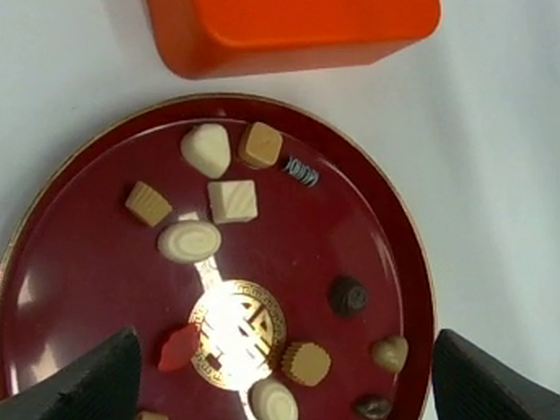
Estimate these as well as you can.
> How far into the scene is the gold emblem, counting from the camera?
approx. 41.6 cm
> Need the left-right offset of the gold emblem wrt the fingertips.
left by 3.5 cm
